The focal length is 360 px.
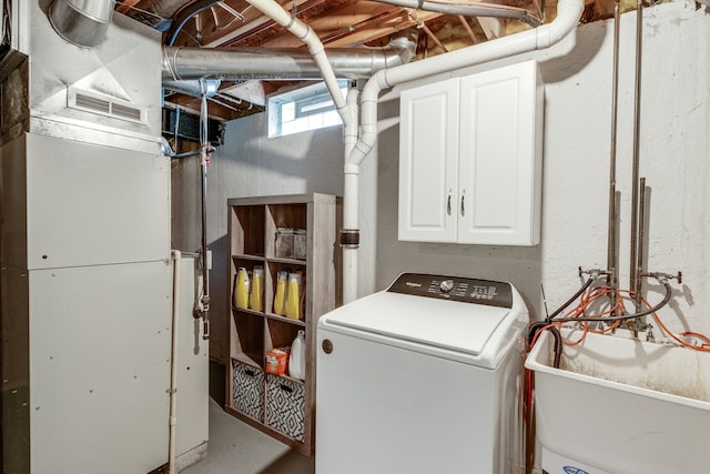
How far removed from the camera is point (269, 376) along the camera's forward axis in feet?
8.00

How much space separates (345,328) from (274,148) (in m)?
2.10

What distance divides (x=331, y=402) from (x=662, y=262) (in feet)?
4.72

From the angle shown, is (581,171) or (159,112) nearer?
(581,171)

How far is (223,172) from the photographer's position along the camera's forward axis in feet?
11.6

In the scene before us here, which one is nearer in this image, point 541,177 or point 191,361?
point 541,177

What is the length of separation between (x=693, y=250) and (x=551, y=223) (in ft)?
1.63

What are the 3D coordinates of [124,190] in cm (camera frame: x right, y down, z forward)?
(-112, -23, 177)

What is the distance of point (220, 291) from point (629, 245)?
10.5 feet

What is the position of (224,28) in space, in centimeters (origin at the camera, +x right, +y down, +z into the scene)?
(-77, -123, 214)

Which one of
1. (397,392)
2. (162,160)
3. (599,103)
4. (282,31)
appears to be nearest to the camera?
(397,392)

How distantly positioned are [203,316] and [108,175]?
92 cm

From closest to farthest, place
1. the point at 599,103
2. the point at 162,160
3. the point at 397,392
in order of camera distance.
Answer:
the point at 397,392, the point at 599,103, the point at 162,160

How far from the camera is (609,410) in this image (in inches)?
41.4

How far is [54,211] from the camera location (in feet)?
5.08

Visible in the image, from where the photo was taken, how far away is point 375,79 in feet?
6.39

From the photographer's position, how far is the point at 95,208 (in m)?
1.67

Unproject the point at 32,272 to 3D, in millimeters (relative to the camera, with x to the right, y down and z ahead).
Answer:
(-1326, 146, 1495)

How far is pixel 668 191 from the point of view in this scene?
1437 mm

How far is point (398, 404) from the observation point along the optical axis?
1.29 m

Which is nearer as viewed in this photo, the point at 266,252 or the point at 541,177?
the point at 541,177

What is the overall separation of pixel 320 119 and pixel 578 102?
6.05 ft

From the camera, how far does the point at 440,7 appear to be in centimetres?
160
